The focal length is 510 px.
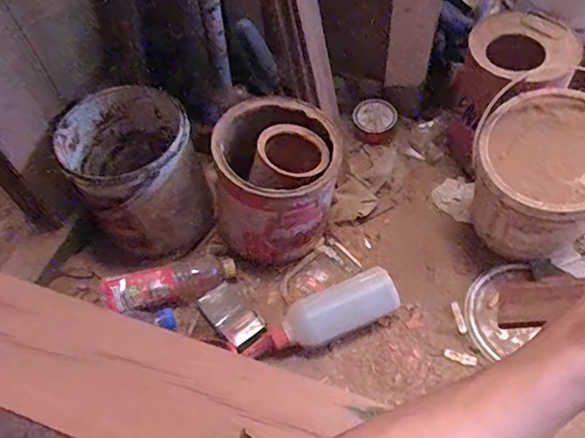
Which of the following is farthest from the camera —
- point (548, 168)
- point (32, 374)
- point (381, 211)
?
point (381, 211)

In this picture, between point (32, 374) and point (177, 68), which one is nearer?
point (32, 374)

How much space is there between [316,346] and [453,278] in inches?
9.04

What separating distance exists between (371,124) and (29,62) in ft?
1.705

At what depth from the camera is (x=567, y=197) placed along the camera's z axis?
0.621 metres

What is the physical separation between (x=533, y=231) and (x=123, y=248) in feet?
1.994

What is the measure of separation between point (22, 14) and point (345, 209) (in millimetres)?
504

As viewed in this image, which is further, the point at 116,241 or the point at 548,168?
the point at 116,241

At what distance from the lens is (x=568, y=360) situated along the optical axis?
0.258m

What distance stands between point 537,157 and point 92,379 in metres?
0.575

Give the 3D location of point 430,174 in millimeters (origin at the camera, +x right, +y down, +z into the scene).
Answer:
(237, -76, 880)

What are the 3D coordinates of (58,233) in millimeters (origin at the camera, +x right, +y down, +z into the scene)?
(-359, 22, 808)

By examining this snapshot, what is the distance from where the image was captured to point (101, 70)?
0.698 metres

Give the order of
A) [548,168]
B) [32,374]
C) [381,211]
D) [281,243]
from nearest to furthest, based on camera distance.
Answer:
[32,374] → [548,168] → [281,243] → [381,211]

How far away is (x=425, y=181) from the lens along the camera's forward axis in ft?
2.867

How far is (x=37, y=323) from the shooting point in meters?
0.472

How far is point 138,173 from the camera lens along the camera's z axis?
68.3 cm

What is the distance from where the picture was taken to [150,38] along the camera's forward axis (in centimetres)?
69.3

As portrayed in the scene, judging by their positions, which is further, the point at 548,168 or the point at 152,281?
the point at 152,281

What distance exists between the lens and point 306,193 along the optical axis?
668mm

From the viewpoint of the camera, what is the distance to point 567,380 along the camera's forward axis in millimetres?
255

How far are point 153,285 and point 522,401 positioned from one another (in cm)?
60.4

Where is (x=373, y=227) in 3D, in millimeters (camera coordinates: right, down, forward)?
(132, 15, 831)
